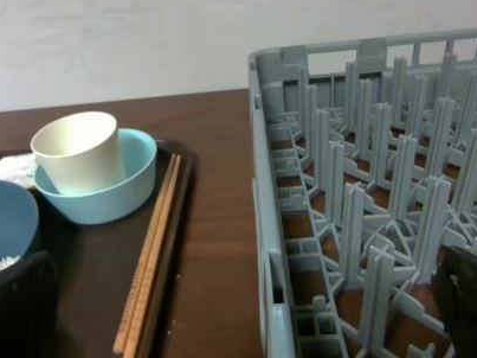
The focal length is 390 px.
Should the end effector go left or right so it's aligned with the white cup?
left
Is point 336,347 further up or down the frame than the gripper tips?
down
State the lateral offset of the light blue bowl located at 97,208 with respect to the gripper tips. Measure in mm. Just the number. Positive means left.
130
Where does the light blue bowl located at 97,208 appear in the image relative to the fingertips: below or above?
above
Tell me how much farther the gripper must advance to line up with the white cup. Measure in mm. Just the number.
265
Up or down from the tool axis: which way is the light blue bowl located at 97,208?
down
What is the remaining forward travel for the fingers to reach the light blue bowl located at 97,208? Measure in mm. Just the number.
217
